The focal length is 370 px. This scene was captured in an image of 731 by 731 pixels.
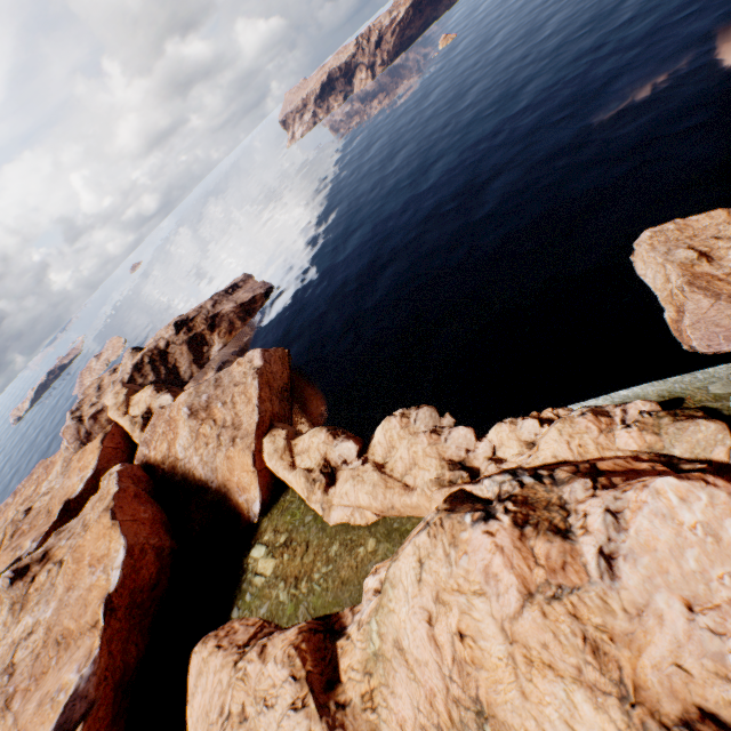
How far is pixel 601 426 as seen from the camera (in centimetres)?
2291

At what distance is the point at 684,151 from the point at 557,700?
48.6m

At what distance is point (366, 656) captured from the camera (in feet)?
67.7

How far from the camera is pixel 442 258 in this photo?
167ft

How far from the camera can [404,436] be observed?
3541 centimetres

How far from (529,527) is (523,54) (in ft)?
319

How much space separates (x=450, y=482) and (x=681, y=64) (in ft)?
195

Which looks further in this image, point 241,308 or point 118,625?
point 241,308

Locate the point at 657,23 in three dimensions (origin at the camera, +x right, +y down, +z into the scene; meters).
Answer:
(42.97, -50.37, 53.81)

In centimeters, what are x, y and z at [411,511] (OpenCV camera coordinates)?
(364, 1146, 2875)

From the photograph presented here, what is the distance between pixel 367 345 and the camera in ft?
162

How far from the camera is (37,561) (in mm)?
44688

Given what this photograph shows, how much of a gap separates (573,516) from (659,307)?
70.9 feet

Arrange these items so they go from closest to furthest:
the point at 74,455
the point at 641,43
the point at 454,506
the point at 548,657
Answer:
the point at 548,657 → the point at 454,506 → the point at 641,43 → the point at 74,455

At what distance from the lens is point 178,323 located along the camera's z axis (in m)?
77.7

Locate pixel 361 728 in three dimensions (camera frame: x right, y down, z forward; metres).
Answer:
(-0.21, 18.68, 18.83)

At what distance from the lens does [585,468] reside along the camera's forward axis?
20.5 meters

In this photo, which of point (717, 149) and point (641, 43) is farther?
point (641, 43)

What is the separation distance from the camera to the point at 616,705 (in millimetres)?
13914

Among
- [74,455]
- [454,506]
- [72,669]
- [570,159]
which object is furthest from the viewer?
[74,455]

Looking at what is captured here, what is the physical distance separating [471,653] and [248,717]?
1471 centimetres

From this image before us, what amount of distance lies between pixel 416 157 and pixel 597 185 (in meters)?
46.7

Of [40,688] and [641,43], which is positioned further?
[641,43]
